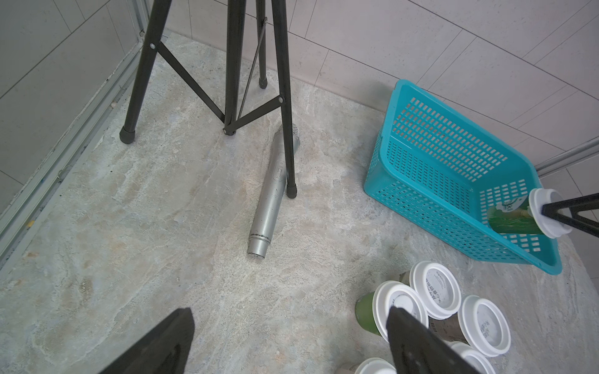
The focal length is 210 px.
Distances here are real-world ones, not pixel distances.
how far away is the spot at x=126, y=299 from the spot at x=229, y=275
115 millimetres.
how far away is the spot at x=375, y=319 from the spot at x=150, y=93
479 millimetres.
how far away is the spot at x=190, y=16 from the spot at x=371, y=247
569 millimetres.
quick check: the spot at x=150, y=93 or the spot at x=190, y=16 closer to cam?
The spot at x=150, y=93.
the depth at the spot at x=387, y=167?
308 millimetres.
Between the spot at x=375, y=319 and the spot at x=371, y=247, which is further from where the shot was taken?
The spot at x=371, y=247.
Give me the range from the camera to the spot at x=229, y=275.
284 millimetres.
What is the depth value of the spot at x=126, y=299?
242 millimetres.
